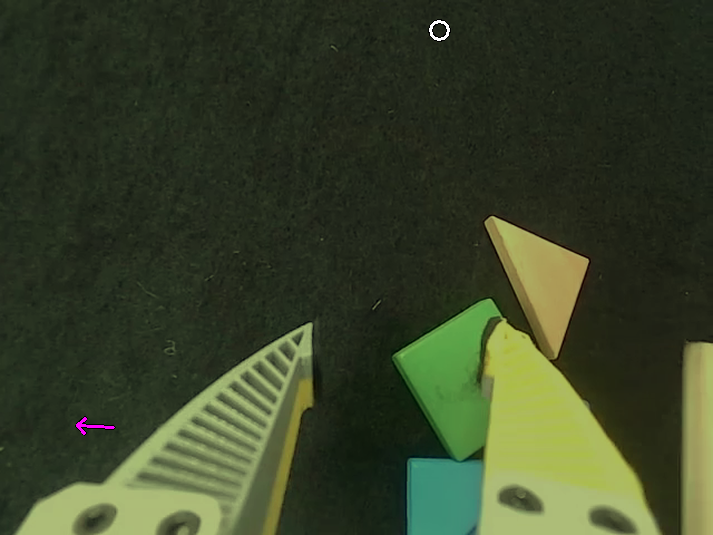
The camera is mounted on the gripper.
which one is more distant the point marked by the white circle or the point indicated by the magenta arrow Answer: the point marked by the white circle
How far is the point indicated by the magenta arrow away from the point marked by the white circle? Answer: ~17.4 centimeters
